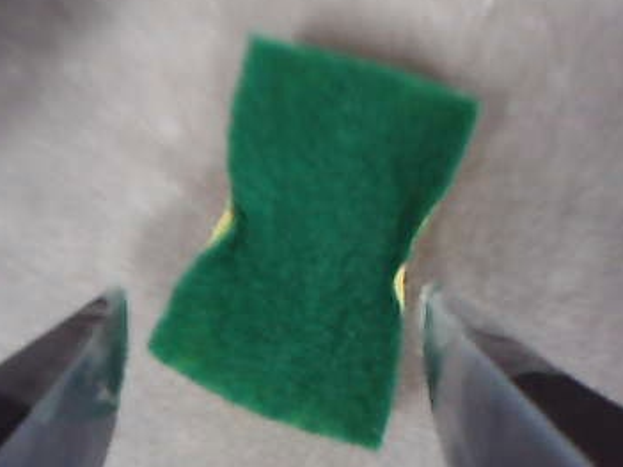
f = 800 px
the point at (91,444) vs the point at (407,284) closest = The point at (91,444)
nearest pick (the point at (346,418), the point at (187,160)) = The point at (346,418)
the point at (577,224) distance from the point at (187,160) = 12 centimeters
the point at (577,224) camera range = 25 centimeters
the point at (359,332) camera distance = 22 centimeters
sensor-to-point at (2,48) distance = 27 centimeters
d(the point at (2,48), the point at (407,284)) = 16 centimeters
